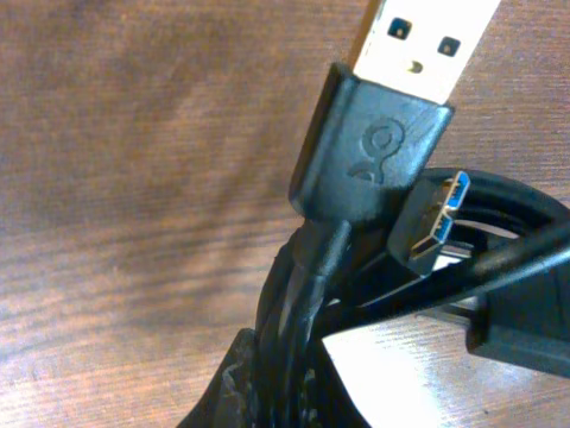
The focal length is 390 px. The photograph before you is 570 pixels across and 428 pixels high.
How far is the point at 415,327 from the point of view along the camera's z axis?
0.163m

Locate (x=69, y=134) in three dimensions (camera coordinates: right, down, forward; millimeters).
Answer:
(-68, -25, 122)

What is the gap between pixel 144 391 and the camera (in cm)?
13.7

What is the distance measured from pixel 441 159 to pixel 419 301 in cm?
9.2

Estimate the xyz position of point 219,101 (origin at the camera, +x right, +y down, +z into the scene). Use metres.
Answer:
(-0.023, -0.039, 0.133)

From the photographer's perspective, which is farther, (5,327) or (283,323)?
(5,327)

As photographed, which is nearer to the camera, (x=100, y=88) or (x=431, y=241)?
(x=431, y=241)

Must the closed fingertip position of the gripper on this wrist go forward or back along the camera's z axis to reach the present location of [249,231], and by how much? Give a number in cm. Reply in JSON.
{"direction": "forward", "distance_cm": 4.5}

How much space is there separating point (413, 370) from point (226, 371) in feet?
0.401

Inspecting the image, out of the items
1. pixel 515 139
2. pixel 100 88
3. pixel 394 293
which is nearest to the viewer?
pixel 394 293

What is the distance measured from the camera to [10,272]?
0.122 meters

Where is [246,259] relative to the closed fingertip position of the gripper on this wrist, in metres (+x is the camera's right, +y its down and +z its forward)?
(-0.013, -0.017, 0.046)

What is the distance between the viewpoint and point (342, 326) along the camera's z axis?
93 millimetres

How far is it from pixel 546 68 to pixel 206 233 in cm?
16.1

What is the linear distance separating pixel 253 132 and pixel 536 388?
7.17 inches

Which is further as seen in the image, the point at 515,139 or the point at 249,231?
the point at 515,139

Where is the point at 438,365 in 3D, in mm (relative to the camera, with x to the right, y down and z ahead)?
(68, 67, 169)

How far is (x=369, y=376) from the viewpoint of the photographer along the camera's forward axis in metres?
0.160

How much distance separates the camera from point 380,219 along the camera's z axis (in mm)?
81

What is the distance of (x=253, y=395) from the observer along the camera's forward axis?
0.074m

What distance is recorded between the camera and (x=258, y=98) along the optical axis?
13.6 centimetres

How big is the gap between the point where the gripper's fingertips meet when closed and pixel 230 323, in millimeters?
51

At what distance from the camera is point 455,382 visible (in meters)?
0.172

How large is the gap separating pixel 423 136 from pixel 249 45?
0.083m

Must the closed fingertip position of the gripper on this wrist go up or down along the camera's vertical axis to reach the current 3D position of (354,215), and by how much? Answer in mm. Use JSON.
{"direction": "up", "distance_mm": 33}

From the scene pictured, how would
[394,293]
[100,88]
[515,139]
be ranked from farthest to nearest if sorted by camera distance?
1. [515,139]
2. [100,88]
3. [394,293]

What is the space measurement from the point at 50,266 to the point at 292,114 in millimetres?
96
